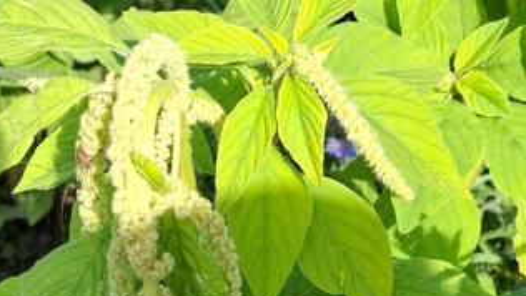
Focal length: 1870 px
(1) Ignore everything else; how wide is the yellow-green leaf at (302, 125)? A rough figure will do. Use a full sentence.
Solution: The estimated width of the yellow-green leaf at (302, 125) is 28 millimetres.
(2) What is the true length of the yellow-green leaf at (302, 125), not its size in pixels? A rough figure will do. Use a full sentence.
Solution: The length of the yellow-green leaf at (302, 125) is about 63 millimetres.
